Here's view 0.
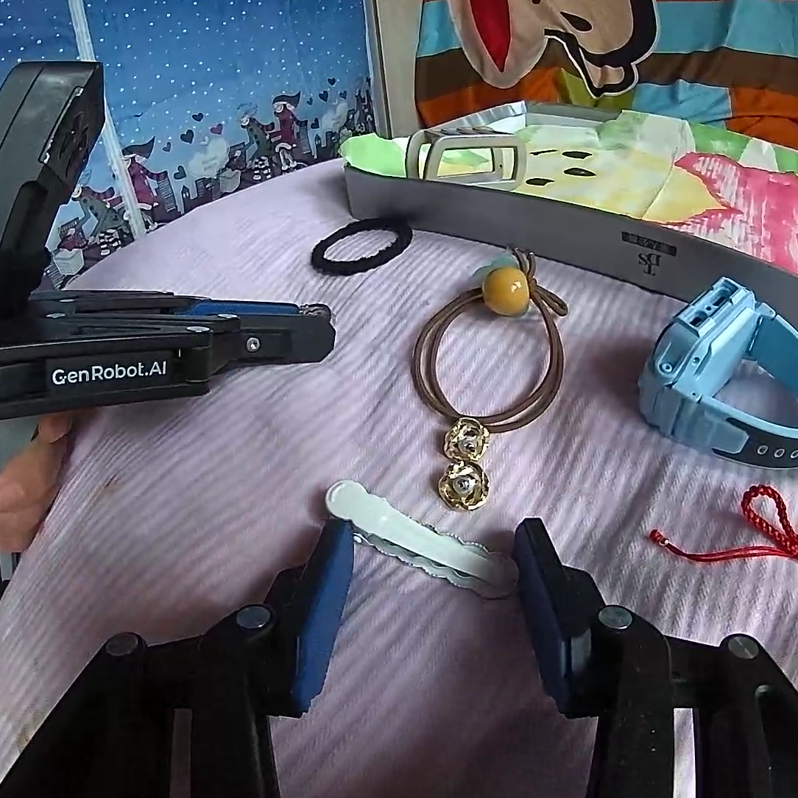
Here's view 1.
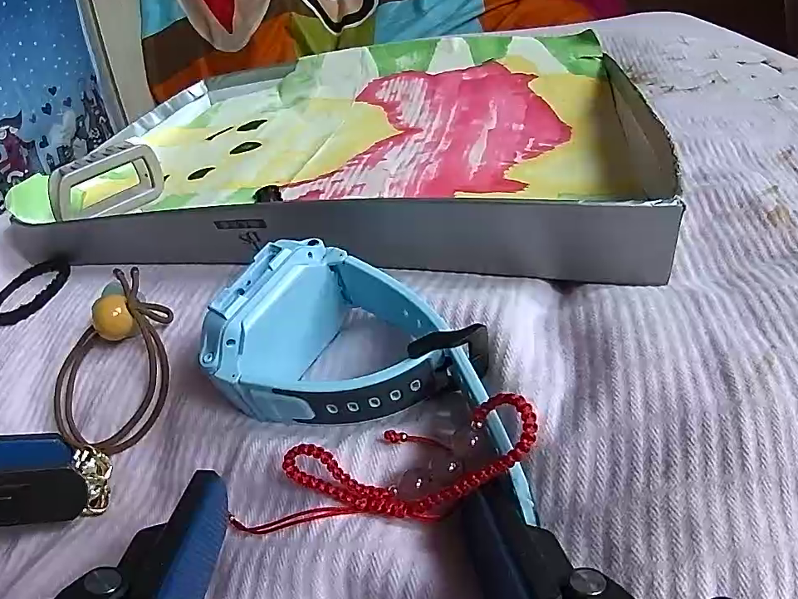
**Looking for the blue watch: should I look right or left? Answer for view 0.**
Right

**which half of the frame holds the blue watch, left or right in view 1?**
Left

